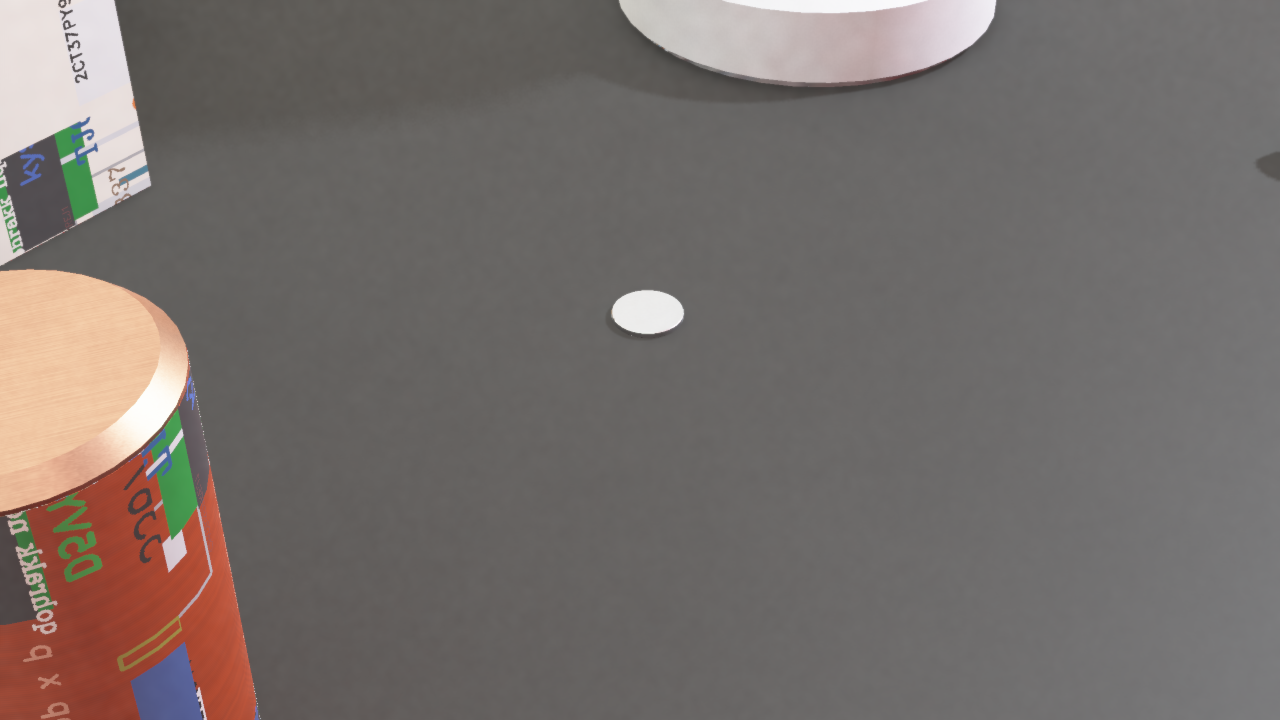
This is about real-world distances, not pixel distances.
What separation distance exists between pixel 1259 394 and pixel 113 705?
0.323 metres

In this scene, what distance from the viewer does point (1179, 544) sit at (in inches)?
17.29

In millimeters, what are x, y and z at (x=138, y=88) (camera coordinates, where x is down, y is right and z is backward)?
(-96, -177, -617)

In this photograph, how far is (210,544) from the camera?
1.048ft

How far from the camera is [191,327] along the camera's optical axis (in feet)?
1.667

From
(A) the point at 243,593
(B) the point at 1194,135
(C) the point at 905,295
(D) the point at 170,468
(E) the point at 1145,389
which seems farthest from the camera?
(B) the point at 1194,135

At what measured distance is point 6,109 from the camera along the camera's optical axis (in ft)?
1.674

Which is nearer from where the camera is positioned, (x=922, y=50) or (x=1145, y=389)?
(x=1145, y=389)

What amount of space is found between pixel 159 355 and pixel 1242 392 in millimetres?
312

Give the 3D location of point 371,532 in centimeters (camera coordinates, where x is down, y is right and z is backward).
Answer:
(4.4, -6.8, -44.1)

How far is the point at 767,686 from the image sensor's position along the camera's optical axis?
40.2 centimetres

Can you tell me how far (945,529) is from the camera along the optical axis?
44.3 centimetres

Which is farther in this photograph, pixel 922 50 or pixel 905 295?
pixel 922 50

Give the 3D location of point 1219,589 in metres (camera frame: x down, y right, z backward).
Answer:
(0.056, 0.141, -0.427)

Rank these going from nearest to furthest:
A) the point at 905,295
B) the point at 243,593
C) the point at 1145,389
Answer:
the point at 243,593
the point at 1145,389
the point at 905,295

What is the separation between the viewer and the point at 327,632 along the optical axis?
1.360ft

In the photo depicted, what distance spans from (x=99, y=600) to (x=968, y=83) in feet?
1.352

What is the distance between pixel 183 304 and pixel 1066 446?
0.257 metres

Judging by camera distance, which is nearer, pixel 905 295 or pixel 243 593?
pixel 243 593

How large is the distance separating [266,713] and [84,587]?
0.112m

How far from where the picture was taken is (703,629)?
1.364 ft

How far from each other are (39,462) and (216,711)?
7.6 cm

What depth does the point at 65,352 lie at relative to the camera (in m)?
0.301
